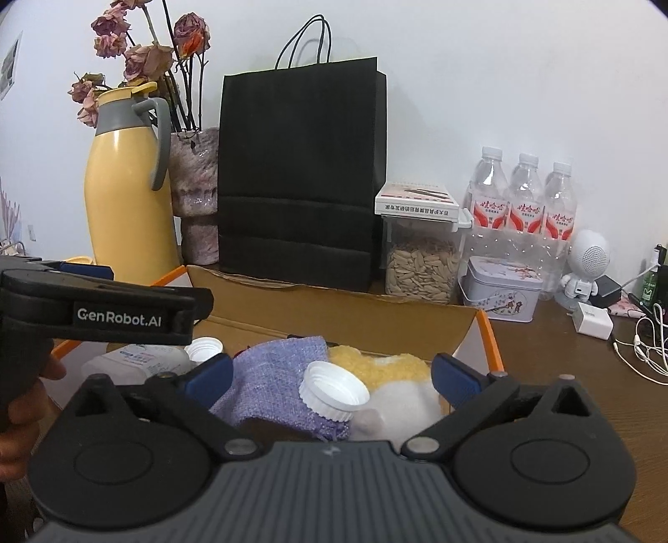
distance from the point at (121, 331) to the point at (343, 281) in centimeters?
~35.5 centimetres
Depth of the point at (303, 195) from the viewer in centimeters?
~42.2 centimetres
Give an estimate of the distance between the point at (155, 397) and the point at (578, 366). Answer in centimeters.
~40.6 centimetres
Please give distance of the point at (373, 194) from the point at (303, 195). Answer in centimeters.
~10.0 centimetres
